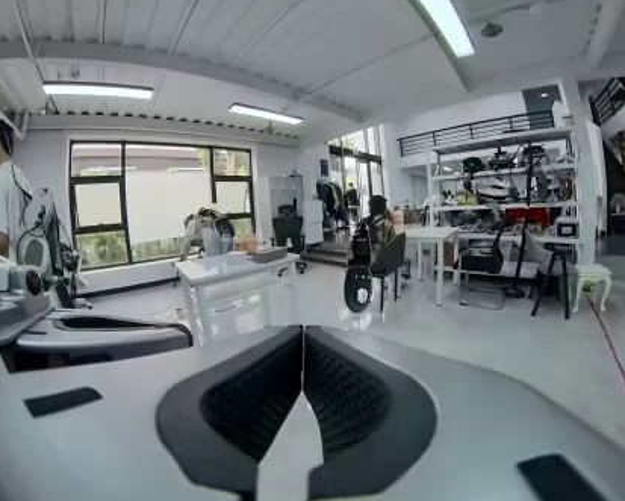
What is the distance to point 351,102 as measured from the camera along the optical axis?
3.424 m

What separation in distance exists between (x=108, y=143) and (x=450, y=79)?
5783 millimetres

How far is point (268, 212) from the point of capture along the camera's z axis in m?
4.691

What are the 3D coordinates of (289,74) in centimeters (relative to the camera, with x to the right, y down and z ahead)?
(-29.3, -228.5, 246.0)

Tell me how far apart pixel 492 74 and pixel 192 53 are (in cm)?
402.6

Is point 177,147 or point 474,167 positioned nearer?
point 474,167

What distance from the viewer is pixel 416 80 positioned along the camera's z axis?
2.664 m

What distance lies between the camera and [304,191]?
5.641 meters

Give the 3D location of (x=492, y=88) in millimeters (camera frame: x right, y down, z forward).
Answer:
(2695, -2274, 2340)

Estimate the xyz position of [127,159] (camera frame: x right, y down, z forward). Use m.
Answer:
(-3.357, -1.547, 3.232)

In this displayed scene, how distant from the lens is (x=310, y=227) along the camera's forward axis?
17.477ft

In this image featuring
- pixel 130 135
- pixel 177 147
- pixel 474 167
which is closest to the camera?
pixel 474 167

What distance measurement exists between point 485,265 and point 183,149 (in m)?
5.252

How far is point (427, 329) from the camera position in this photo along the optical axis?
195.8 cm

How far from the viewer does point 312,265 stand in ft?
15.334

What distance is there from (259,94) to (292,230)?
2205mm

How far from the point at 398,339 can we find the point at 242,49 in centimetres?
325.3

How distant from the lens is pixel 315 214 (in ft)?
17.602

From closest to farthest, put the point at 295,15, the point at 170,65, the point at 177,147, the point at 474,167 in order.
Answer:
the point at 295,15, the point at 170,65, the point at 474,167, the point at 177,147

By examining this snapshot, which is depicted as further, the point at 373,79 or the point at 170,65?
the point at 373,79

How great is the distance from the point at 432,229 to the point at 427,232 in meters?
0.210

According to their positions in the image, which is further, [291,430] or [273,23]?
[273,23]

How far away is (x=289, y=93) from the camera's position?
276.6 centimetres
